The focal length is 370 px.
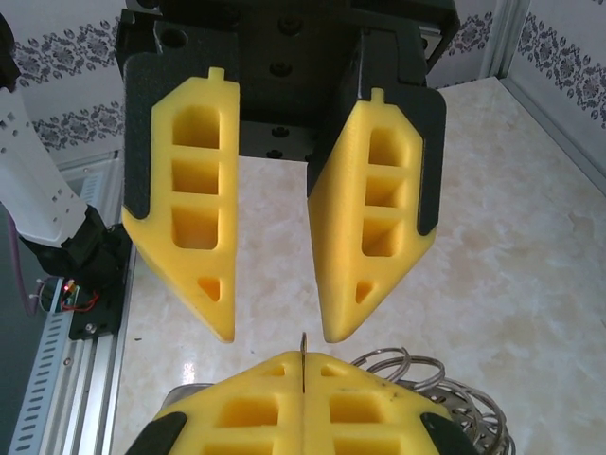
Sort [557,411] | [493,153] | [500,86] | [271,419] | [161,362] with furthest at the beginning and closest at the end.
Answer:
1. [500,86]
2. [493,153]
3. [161,362]
4. [557,411]
5. [271,419]

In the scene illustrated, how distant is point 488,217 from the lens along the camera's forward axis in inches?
21.13

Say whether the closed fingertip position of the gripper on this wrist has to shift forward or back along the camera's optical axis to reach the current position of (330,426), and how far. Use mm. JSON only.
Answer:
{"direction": "back", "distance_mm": 33}

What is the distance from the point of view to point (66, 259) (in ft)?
1.533

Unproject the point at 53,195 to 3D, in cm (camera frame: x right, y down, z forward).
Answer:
(-28.1, -4.0, 41.6)

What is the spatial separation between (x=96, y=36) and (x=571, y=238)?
0.779m

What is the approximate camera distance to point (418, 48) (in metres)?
0.105

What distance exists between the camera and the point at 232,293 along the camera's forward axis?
9.2 centimetres

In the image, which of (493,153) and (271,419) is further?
(493,153)

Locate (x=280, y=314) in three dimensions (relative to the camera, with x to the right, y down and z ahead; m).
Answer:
(-0.030, 0.110, 0.497)

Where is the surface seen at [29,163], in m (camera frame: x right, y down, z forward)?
(-0.276, -0.069, 0.372)

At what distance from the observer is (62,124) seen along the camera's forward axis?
70.7 centimetres

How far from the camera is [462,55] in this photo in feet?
2.420

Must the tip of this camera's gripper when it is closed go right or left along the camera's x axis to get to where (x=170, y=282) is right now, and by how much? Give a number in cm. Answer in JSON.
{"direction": "left", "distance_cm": 3.3}

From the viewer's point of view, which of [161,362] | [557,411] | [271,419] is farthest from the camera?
[161,362]

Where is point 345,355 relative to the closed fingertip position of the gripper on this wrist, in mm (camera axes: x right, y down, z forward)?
(50, 115, 358)

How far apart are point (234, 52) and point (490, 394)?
0.439 metres

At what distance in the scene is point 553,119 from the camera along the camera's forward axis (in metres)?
0.642

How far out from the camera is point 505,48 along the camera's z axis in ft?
2.350

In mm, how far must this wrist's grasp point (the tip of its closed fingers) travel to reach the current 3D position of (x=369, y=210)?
44

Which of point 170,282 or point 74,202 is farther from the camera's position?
point 74,202

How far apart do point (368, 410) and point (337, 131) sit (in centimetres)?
7.9

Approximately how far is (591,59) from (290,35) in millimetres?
653

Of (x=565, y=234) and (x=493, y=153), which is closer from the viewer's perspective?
(x=565, y=234)

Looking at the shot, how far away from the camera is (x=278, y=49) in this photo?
0.108 metres

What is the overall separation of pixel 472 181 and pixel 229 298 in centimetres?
57.3

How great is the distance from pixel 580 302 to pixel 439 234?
0.184 m
